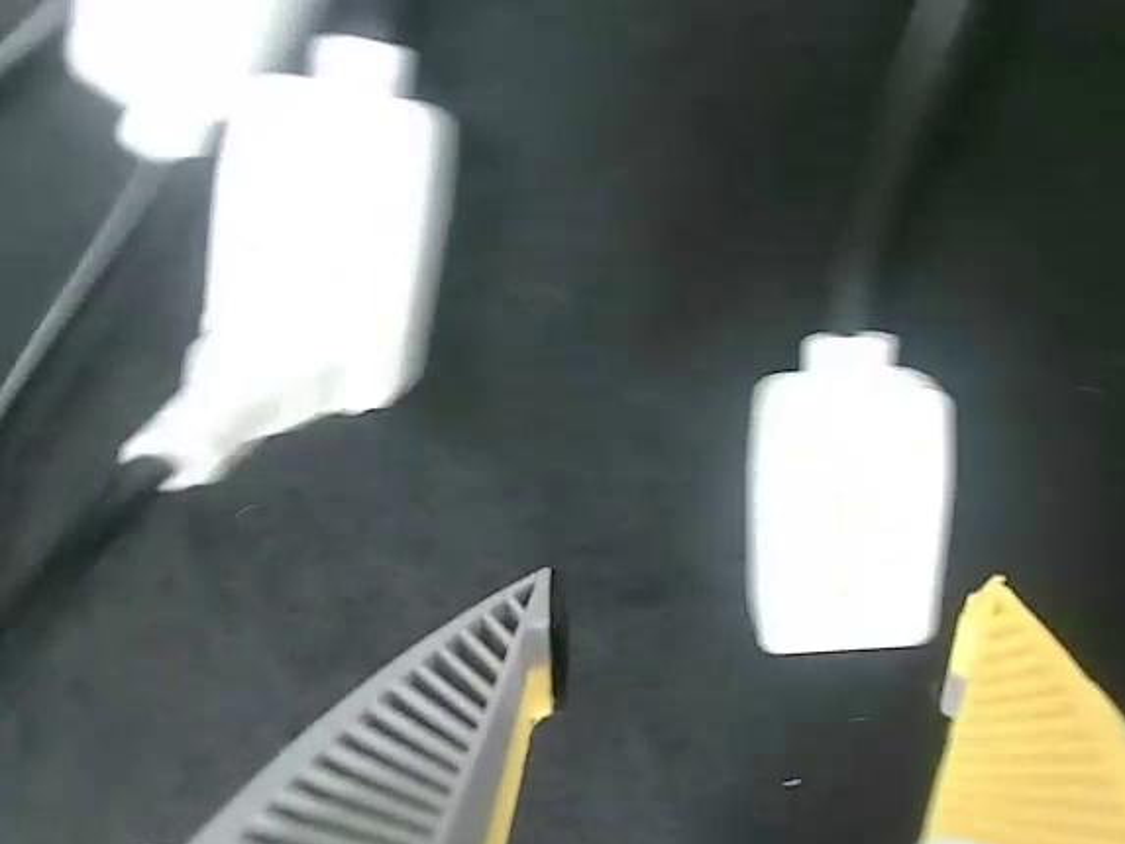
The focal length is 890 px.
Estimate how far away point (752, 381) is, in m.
0.16
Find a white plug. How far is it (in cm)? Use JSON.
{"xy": [849, 470], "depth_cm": 14.9}
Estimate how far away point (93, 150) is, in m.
0.15
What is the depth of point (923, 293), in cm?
15.8
